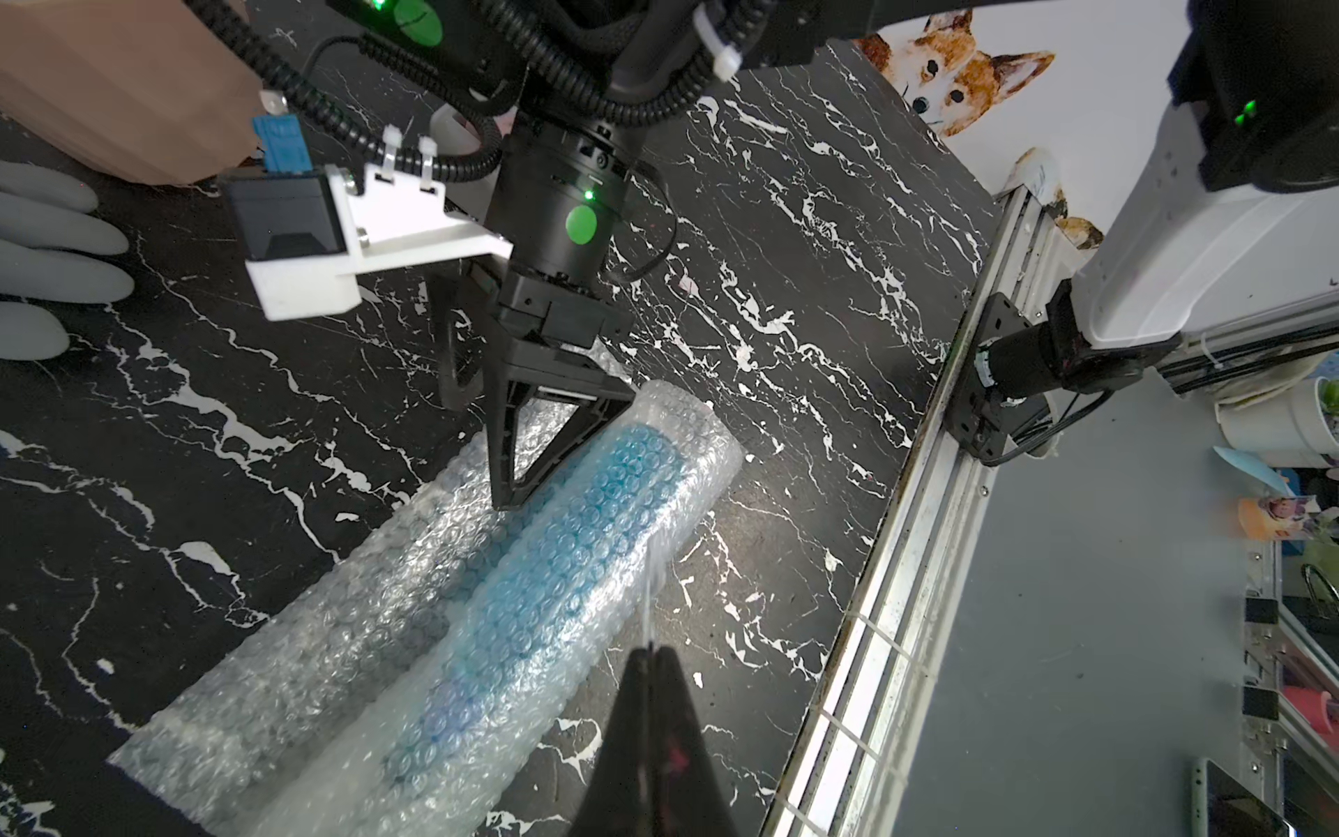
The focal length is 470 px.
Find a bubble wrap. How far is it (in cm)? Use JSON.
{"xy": [420, 765], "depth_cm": 21.0}
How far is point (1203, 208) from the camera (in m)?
0.236
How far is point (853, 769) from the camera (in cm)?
34.1
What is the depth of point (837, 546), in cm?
38.2
